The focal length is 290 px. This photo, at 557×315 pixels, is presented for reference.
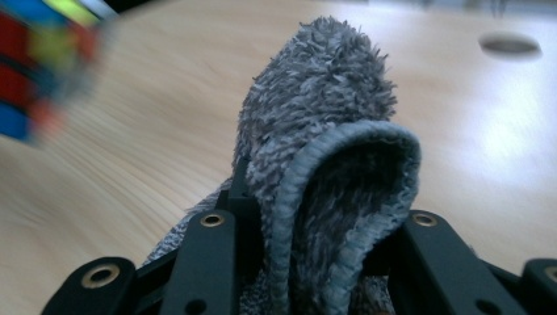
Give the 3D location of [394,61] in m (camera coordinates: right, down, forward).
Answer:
(0.118, -0.097, 0.286)

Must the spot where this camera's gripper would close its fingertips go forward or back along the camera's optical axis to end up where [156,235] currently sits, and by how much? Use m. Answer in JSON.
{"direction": "forward", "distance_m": 0.059}

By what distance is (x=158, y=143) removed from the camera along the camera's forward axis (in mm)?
234

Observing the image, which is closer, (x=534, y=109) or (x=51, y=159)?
(x=534, y=109)

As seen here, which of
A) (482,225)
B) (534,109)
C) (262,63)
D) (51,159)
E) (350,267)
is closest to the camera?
(350,267)

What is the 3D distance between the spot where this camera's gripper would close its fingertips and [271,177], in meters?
0.041

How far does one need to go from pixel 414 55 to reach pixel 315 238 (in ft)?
0.922

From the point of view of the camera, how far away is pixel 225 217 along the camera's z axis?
0.237ft

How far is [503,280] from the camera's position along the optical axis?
61 millimetres

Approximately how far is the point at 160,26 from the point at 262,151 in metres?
0.452

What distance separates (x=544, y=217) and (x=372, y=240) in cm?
14.5

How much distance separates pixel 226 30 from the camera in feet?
1.304

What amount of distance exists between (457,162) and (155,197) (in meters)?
0.201

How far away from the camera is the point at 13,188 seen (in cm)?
21.6

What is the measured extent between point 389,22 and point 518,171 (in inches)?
9.93

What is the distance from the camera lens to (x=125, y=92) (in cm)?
30.4

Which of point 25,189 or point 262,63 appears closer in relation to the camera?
point 25,189

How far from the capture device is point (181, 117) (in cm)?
25.6

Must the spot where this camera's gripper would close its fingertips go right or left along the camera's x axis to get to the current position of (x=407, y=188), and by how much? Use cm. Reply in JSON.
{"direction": "right", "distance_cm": 2.4}

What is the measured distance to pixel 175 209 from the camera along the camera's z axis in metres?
0.183

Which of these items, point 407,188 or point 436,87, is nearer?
point 407,188

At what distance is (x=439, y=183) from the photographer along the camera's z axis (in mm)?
174

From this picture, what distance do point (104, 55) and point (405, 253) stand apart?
0.444 m

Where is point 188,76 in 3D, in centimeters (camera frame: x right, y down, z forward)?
(-9.7, -8.8, 31.1)

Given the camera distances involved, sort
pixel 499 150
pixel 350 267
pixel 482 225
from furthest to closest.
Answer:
pixel 499 150 → pixel 482 225 → pixel 350 267

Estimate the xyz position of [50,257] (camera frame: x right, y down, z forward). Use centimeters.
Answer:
(-13.5, 6.0, 16.8)

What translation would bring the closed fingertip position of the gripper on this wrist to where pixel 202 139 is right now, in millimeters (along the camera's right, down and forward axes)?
(-69, -21, 118)
